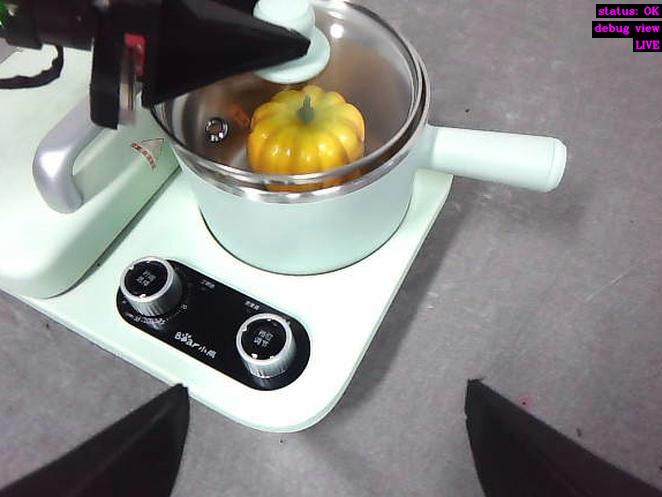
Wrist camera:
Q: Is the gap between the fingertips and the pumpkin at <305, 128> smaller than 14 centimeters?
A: No
